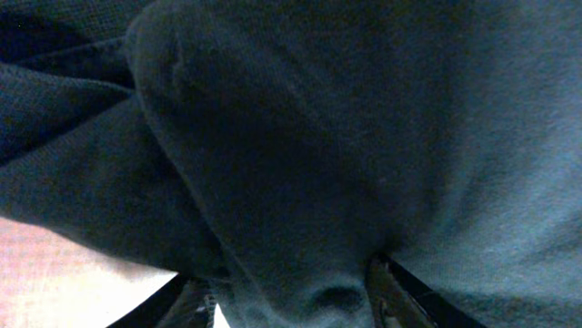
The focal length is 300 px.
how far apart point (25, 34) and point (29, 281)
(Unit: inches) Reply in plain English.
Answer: The distance of point (25, 34) from point (29, 281) is about 2.7 inches.
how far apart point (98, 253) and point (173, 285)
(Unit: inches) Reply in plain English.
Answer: The distance of point (98, 253) from point (173, 285) is about 1.4 inches.
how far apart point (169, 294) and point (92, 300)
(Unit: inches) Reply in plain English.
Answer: The distance of point (169, 294) from point (92, 300) is about 1.9 inches.
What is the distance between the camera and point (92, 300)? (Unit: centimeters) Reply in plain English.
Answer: In this image, the depth of point (92, 300) is roughly 9.3 centimeters.
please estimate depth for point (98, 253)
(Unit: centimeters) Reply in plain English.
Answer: Along the camera's viewing axis, point (98, 253) is 8.9 centimeters out.
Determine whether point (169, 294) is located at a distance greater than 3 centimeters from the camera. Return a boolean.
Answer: True
